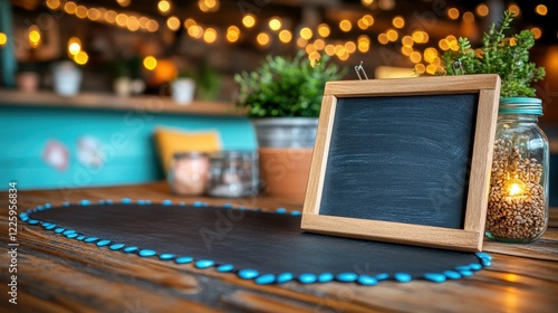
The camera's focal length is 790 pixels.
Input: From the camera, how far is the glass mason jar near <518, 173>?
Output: Approximately 984 millimeters
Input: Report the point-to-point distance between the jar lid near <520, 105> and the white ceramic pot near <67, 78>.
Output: Approximately 1949 millimeters
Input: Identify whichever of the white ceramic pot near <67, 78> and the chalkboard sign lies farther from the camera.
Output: The white ceramic pot
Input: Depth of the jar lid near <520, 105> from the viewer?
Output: Approximately 983 millimeters
